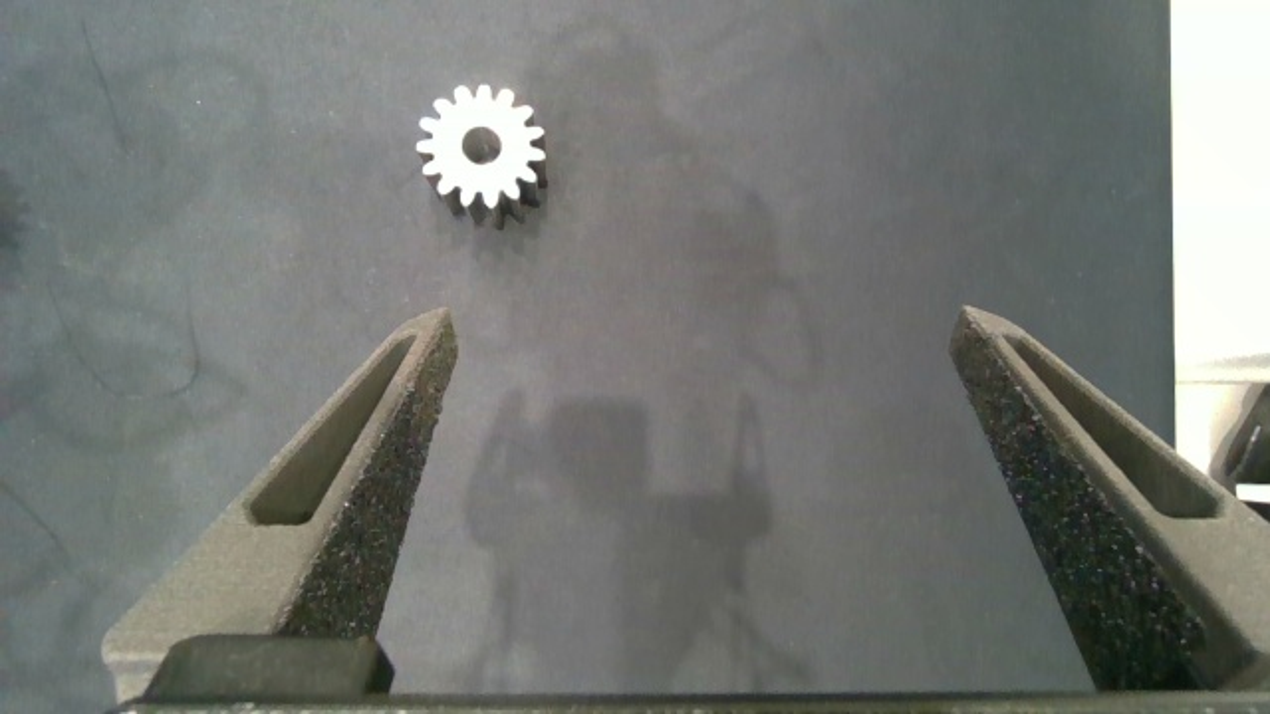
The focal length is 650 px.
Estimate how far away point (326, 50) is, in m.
0.280
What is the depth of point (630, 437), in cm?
28.5
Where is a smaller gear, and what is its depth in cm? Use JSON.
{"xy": [483, 155], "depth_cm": 27.6}
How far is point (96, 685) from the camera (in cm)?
25.2
